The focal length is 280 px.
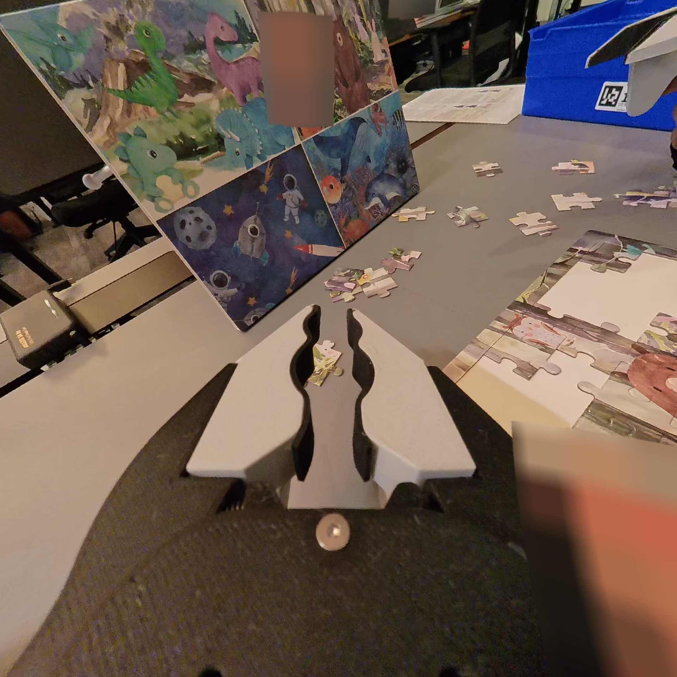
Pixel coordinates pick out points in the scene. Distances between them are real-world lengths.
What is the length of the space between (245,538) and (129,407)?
9.80 inches

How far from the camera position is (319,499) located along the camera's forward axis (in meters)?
0.165

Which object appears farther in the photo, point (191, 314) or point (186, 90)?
point (191, 314)

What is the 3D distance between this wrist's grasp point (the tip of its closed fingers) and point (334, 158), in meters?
0.219

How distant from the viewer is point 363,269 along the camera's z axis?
29.8 cm

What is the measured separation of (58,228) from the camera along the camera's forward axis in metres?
2.883

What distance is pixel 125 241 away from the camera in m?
1.857

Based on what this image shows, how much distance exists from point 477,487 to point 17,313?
1.639ft

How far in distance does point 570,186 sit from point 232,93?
358 millimetres

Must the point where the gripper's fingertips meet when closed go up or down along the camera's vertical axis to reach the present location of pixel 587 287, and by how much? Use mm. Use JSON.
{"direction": "up", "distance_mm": 26}

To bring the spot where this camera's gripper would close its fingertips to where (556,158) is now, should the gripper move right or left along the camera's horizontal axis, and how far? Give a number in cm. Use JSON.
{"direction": "right", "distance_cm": 28.2}

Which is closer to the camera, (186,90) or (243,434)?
(243,434)

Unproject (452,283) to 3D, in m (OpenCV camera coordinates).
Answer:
(0.104, -0.050, 0.259)

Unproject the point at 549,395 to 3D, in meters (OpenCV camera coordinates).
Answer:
(0.132, 0.036, 0.177)

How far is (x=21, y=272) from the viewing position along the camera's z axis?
2325 mm

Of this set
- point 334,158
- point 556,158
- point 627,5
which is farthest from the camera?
point 627,5

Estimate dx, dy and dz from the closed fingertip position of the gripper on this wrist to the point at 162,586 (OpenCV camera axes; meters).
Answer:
(-0.027, 0.053, -0.109)

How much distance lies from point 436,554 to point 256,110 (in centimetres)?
30.4

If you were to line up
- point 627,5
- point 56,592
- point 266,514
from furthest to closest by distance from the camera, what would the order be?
1. point 627,5
2. point 56,592
3. point 266,514

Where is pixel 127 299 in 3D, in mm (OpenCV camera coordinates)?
(-263, -49, 354)

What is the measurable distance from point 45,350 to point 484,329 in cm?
42.1

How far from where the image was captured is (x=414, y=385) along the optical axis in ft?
0.285

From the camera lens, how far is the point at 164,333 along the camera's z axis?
0.295 m

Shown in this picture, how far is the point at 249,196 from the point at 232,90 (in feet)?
0.244

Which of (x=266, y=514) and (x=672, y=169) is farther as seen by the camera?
(x=672, y=169)

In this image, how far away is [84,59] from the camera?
16.9cm

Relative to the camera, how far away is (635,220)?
263 mm
